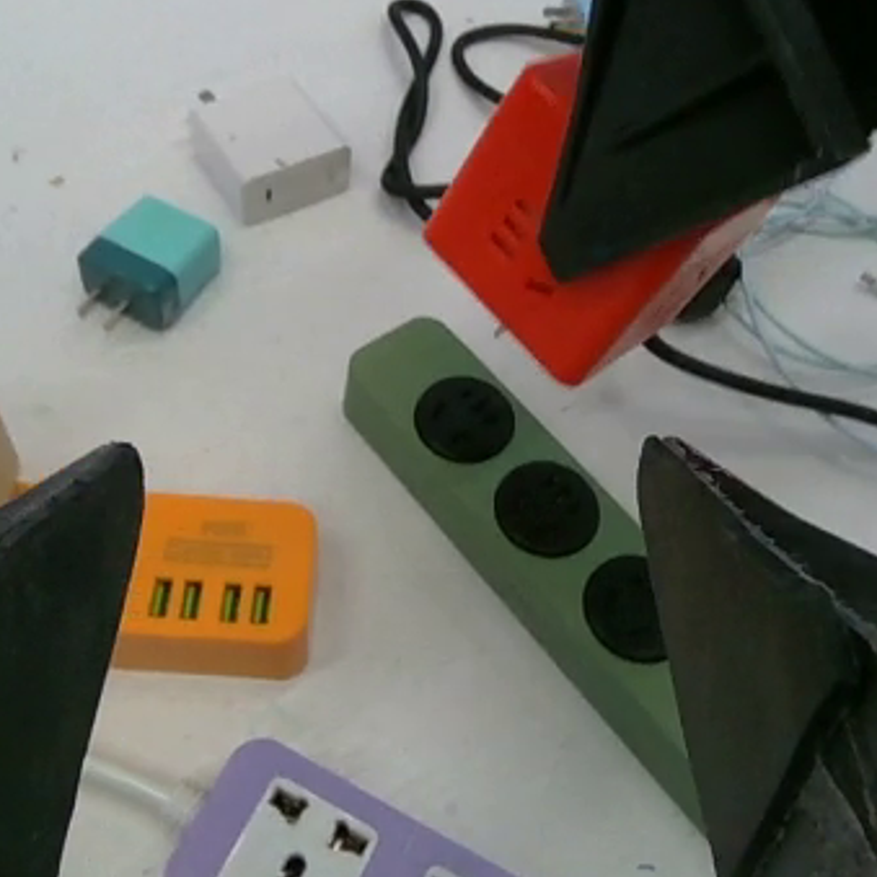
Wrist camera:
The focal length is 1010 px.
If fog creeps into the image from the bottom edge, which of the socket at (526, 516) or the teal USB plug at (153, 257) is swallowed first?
the socket
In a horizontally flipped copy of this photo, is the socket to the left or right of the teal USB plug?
left
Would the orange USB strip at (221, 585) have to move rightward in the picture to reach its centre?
yes
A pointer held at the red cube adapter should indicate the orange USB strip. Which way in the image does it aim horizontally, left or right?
left
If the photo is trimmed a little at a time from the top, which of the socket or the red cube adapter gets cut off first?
the red cube adapter
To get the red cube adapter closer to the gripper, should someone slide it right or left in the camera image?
left
